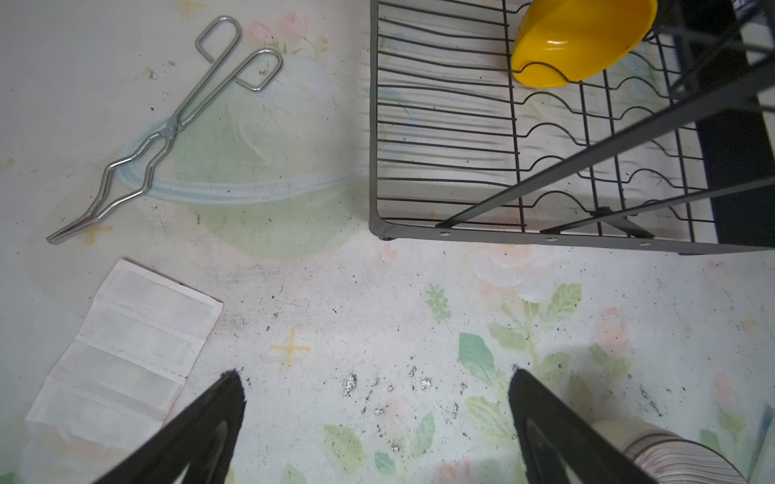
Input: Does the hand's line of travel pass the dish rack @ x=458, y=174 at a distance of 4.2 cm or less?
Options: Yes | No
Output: No
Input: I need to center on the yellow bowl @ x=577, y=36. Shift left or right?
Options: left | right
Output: right
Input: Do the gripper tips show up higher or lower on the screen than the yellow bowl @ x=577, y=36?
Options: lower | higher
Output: lower
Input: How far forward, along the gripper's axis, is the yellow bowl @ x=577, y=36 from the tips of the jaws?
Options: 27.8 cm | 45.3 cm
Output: 27.8 cm
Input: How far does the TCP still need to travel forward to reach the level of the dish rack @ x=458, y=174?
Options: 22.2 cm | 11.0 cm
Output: 22.2 cm
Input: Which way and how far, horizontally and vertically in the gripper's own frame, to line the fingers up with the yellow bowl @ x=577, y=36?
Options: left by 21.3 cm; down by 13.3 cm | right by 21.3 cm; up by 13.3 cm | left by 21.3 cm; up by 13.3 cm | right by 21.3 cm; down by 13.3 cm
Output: right by 21.3 cm; up by 13.3 cm
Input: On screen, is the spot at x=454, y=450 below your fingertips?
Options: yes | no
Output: yes
